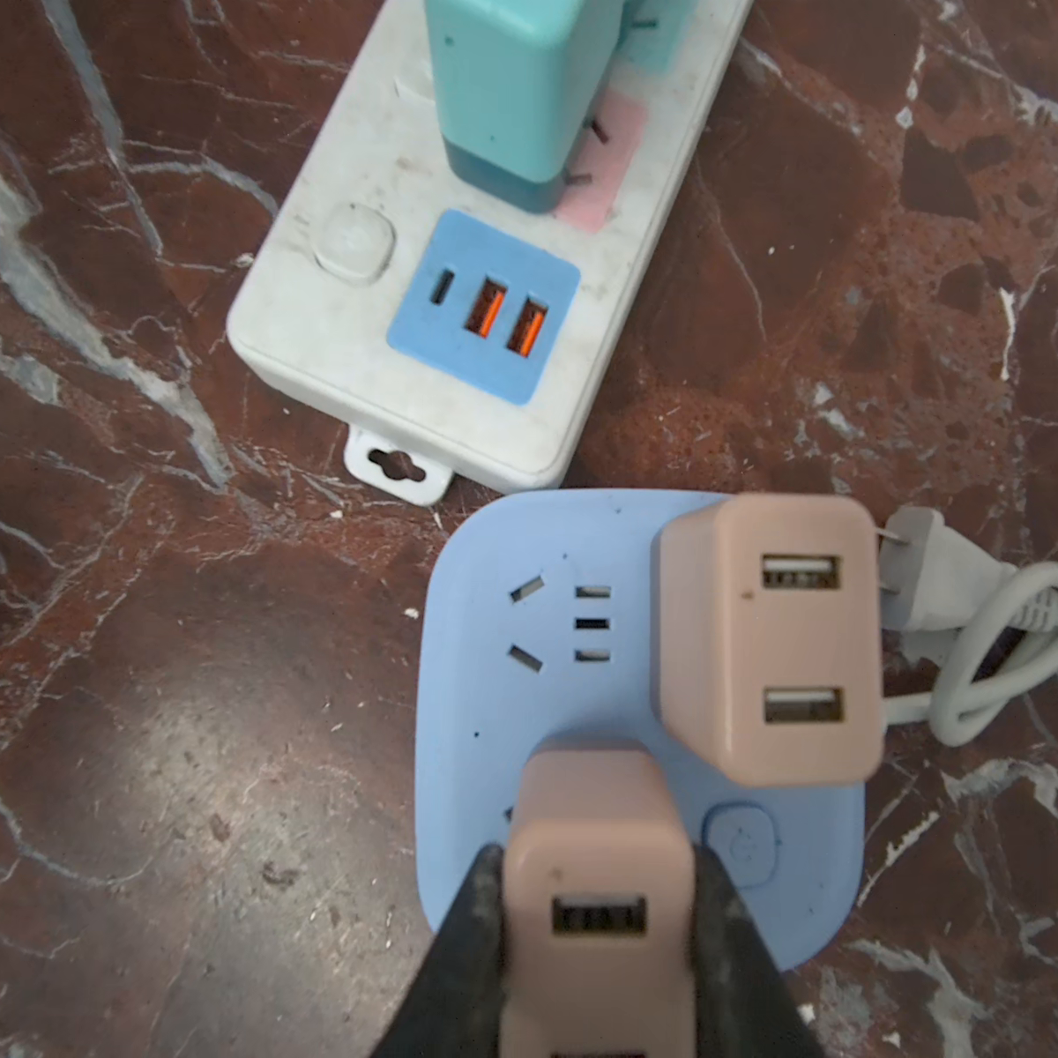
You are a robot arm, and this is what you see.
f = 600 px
### If I drag the light-blue square socket block near (x=543, y=567) straight toward the white power strip near (x=373, y=192), which way does it move in the image, left or right?
left

### Looking from the camera, should the label 'the white power strip near (x=373, y=192) is on the right of the light-blue square socket block near (x=543, y=567)' be rejected?
yes

